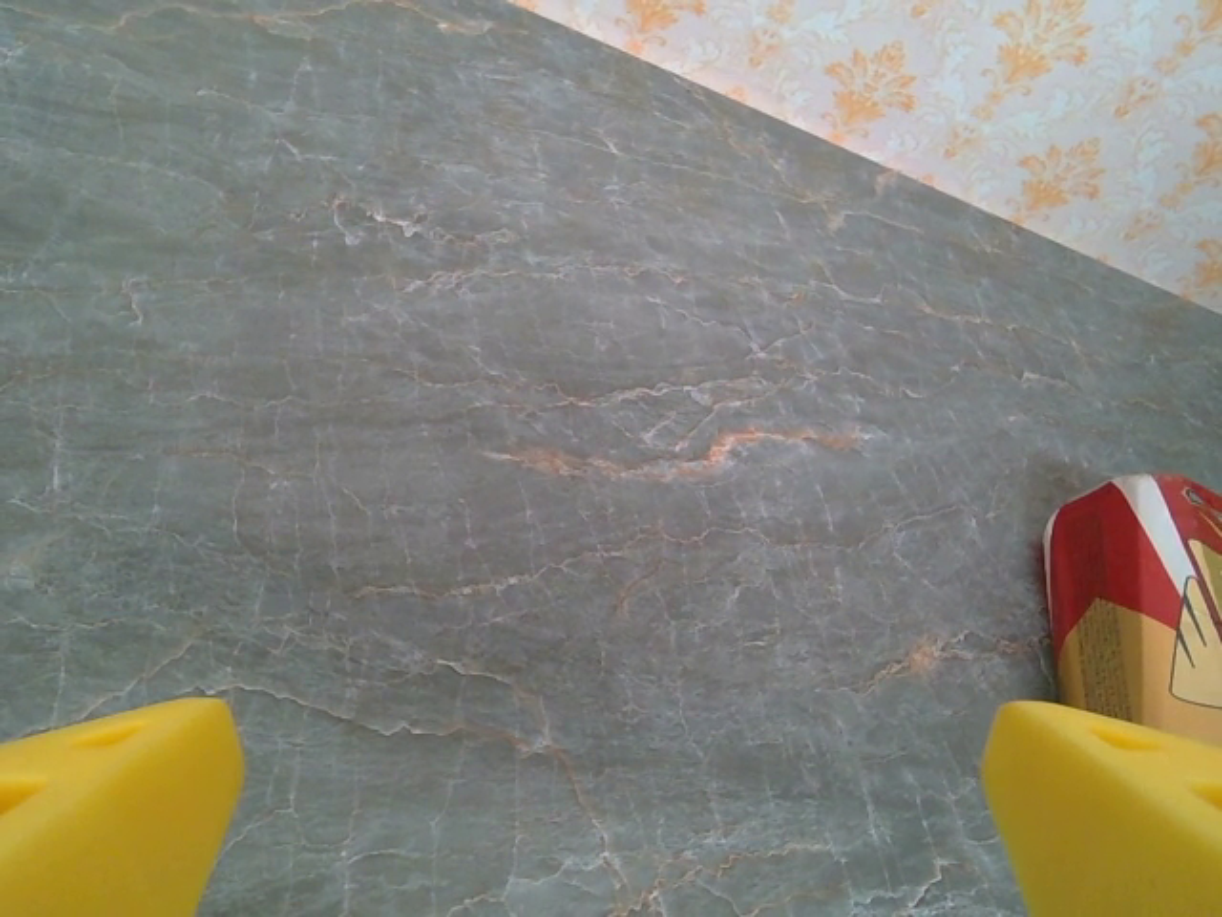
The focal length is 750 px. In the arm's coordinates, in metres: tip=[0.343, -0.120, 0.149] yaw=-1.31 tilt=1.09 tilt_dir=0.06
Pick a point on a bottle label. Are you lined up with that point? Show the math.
Bottle label: pixel (1137, 595)
Spot straight below the gripper: (429, 862)
Gap right in the picture ≈ 0.240 m
Gap up in the picture ≈ 0.091 m
Picture right, in the arm's axes = (cos(yaw), sin(yaw)) = (cos(-1.31), sin(-1.31)) = (0.258, -0.966)
Picture up, in the arm's axes = (-sin(yaw), cos(yaw)) = (0.966, 0.258)
Move = gap right × picture right + gap up × picture up = 0.240 × (0.258, -0.966) + 0.091 × (0.966, 0.258) = (0.150, -0.208) m
New position = tip + move = (0.343, -0.120) + (0.150, -0.208) = (0.493, -0.328) m
Length of the move = √(0.150² + (-0.208)²) = 0.256 m
Lined up (within 0.02 m)? 0.256 ≥ 0.02, so no
